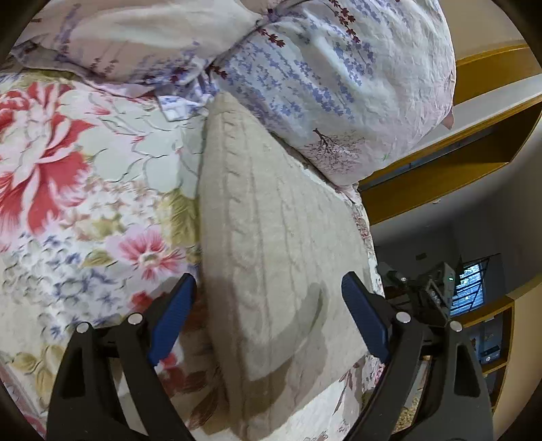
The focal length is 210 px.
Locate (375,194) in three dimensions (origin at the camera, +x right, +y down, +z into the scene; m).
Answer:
(0.906, -0.238, 1.613)

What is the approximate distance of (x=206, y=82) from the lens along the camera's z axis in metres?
0.172

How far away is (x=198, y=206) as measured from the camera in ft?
0.496

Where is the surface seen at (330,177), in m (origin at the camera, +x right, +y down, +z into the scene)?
(0.119, -0.088, 0.393)

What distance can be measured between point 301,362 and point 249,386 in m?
0.040

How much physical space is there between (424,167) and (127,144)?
1.868 meters

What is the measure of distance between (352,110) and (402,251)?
3.405m

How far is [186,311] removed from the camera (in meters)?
0.095

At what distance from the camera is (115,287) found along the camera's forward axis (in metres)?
0.085

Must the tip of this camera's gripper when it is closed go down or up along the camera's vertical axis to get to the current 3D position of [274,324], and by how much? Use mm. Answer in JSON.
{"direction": "down", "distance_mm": 19}

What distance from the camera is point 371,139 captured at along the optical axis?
0.292 m

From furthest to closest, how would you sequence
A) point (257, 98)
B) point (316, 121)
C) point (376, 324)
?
point (316, 121)
point (257, 98)
point (376, 324)

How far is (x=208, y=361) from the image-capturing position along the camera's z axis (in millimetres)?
110

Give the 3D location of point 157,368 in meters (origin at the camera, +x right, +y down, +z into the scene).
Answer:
(-0.063, 0.083, 0.084)

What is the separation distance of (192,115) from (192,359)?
199 millimetres

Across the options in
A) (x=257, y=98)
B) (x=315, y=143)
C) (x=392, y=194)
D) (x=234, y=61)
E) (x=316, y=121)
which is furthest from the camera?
(x=392, y=194)

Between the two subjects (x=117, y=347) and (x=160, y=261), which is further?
(x=160, y=261)

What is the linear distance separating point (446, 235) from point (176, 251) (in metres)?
3.904

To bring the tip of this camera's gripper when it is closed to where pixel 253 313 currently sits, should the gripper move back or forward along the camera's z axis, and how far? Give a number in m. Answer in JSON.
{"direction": "back", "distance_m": 0.034}

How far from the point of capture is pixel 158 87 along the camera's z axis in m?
0.134

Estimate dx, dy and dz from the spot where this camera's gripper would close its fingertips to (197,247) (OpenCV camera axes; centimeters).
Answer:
(-5.0, -1.7, 1.0)

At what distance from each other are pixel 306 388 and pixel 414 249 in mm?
3777

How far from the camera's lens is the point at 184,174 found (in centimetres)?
14.7

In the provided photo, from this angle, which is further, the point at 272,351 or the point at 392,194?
the point at 392,194

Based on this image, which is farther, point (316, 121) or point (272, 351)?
point (316, 121)

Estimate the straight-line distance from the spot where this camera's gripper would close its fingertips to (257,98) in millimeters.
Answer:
186

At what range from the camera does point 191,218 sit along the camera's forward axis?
0.144 metres
